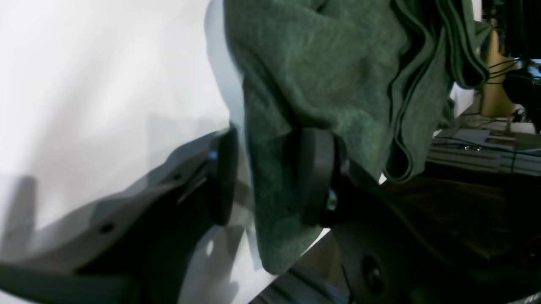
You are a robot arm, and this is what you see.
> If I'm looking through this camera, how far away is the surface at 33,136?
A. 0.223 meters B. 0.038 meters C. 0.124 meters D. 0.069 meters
D. 0.069 meters
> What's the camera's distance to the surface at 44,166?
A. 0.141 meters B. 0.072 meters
B. 0.072 meters
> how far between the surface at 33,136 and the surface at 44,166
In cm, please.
1.0 centimeters.
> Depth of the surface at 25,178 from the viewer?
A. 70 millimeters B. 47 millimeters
A. 70 millimeters
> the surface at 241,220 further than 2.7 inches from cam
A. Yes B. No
A. Yes
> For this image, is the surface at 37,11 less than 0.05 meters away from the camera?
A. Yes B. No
B. No
